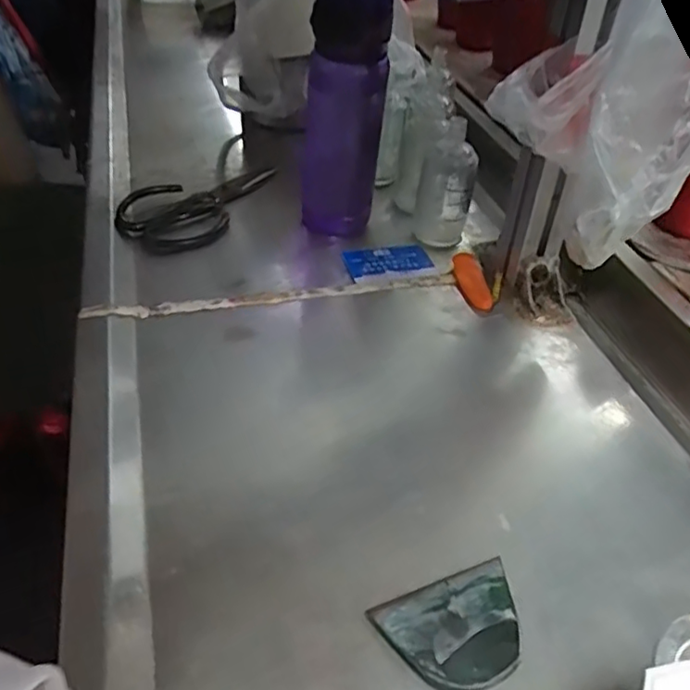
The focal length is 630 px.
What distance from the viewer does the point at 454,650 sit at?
33.3cm

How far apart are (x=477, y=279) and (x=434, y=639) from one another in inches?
13.80

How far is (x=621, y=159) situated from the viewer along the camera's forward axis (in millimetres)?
351

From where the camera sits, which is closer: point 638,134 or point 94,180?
point 638,134

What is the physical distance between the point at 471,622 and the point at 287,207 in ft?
1.523

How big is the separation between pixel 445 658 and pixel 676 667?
0.108 metres

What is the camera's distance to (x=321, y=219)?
634 millimetres

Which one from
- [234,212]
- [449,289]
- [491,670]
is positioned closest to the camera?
[491,670]

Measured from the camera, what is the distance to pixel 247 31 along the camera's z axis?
0.679m

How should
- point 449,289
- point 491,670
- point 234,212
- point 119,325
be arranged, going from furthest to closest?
point 234,212 > point 449,289 > point 119,325 > point 491,670

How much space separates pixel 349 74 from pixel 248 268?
8.16 inches

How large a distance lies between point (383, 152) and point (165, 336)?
329 mm

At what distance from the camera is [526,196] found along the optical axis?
54.5 centimetres

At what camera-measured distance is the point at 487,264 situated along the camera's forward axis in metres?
0.619

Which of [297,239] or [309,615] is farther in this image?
[297,239]

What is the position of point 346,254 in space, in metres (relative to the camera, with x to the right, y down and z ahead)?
(0.002, -0.090, 0.623)

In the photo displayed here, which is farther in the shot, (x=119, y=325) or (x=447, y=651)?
(x=119, y=325)

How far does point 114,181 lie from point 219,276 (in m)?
0.175

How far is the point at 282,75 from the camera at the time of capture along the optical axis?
0.782m

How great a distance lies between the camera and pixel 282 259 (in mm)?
640

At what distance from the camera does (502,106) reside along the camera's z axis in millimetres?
406

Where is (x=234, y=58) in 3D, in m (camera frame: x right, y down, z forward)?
(-0.123, -0.319, 0.703)

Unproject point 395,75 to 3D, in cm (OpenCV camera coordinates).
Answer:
(5.7, -30.0, 70.0)
